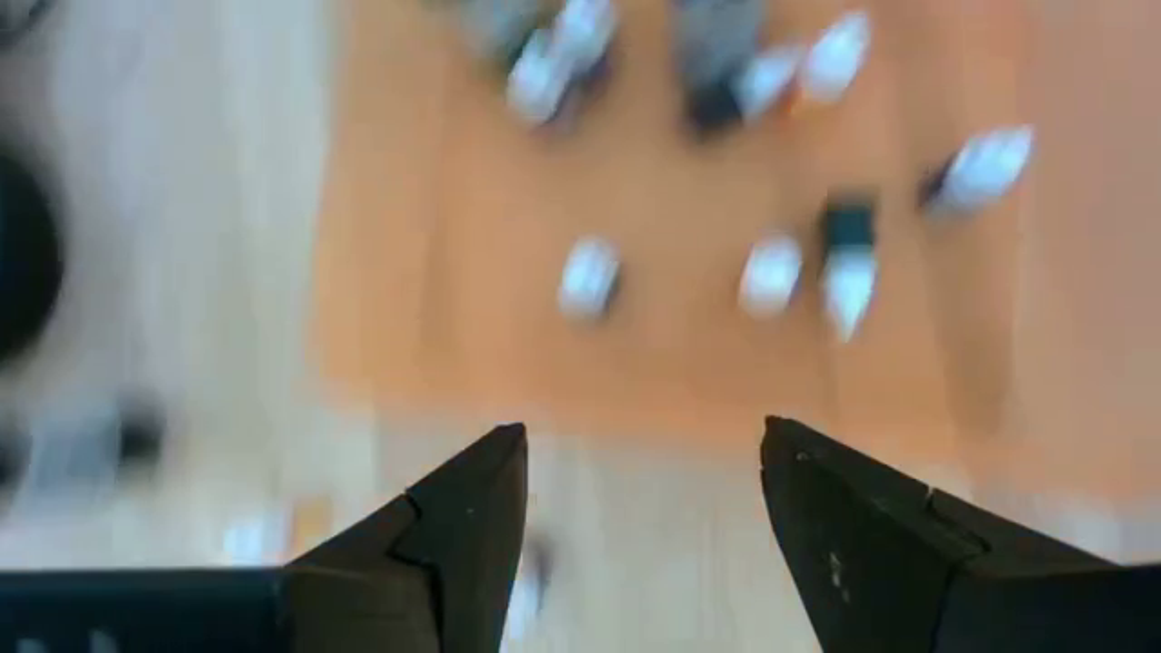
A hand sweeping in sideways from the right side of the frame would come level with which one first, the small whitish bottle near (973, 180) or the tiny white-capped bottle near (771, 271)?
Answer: the small whitish bottle
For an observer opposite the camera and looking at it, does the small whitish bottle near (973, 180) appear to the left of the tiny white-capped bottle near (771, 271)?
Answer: yes
